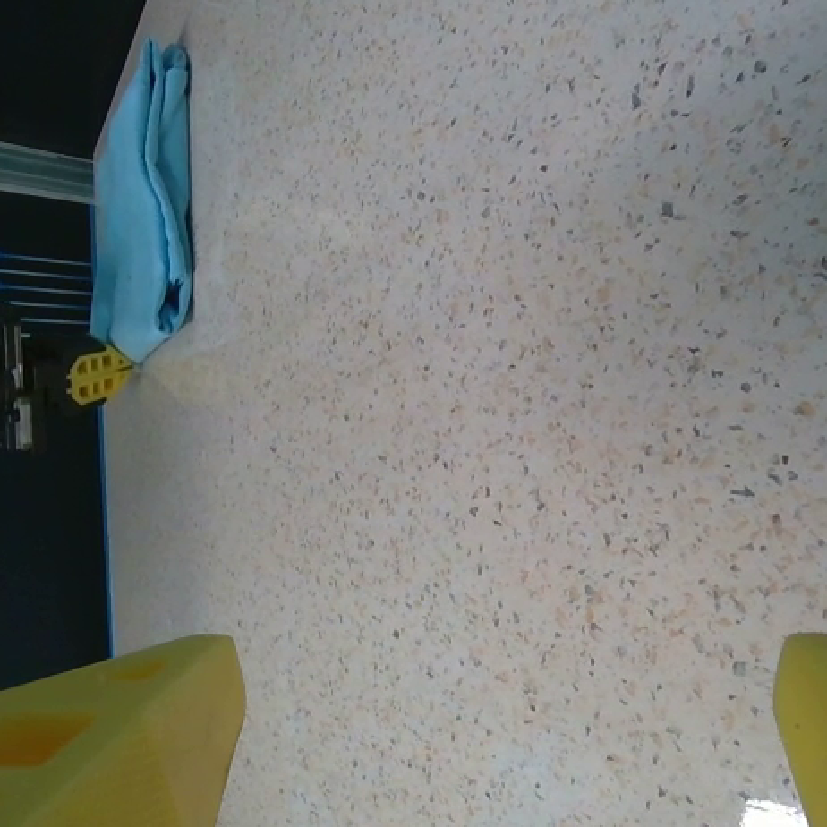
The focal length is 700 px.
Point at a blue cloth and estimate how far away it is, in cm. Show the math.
Location: (142, 285)
Opposite edges: (138, 360), (149, 40)
Apparent size = sqrt((149 - 138)^2 + (360 - 40)^2) = 320 px
Actual size ≈ 23.1 cm
Distance = focal length * actual size / apparent size = 700 * 23.1 / 320 = 50.5 cm
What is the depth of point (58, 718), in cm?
7.0
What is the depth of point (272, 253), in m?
0.361
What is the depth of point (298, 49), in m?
0.337
